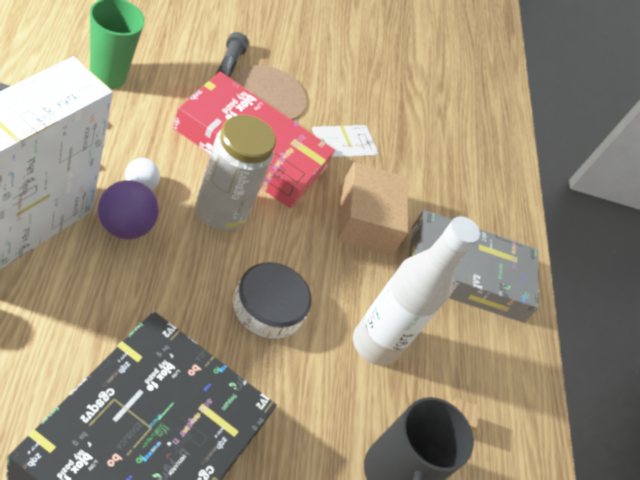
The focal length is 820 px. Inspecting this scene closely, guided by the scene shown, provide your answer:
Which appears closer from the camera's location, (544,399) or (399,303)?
(399,303)

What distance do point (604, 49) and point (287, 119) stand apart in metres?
2.199

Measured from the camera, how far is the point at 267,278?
923 mm

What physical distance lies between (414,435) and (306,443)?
117 millimetres

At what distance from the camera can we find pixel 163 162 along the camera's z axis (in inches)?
40.04

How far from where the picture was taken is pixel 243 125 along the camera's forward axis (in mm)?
899

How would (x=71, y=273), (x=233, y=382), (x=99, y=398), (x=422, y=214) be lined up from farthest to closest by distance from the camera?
(x=422, y=214) > (x=71, y=273) > (x=233, y=382) > (x=99, y=398)

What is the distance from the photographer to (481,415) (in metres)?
0.952

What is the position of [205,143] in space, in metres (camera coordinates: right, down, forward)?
(-0.145, -0.122, 1.040)

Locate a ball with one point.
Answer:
(144, 172)

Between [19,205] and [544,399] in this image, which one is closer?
[19,205]

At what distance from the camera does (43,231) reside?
881mm

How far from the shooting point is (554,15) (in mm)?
2953

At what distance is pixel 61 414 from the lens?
2.425ft

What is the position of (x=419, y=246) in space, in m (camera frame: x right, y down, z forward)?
(0.124, 0.008, 1.023)

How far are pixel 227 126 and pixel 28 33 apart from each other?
0.362 meters

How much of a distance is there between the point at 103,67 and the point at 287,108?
0.254m

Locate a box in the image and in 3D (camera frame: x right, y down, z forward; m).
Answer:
(292, 141), at (-0.035, -0.126, 1.053)

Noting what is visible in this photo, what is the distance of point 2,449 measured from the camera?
0.761 metres
